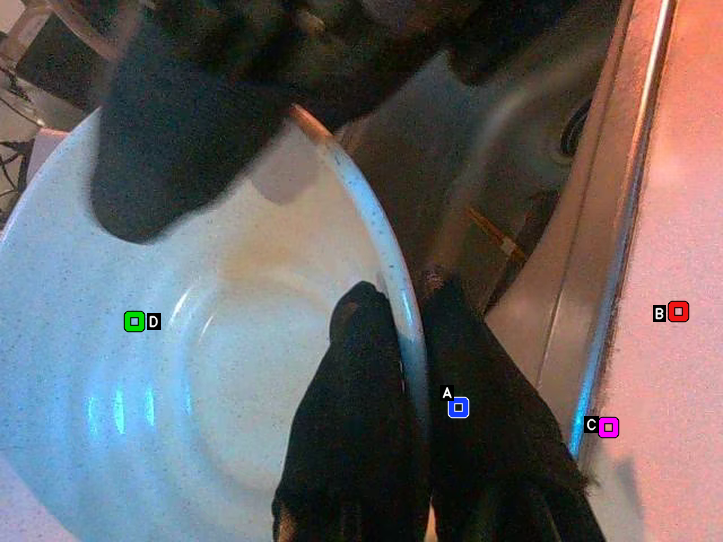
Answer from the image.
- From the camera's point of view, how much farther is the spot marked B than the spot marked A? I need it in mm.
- About 107 millimeters
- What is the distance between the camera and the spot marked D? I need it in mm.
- About 167 millimeters
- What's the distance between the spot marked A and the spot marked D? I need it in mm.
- About 142 millimeters
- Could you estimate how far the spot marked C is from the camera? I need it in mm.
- About 168 millimeters
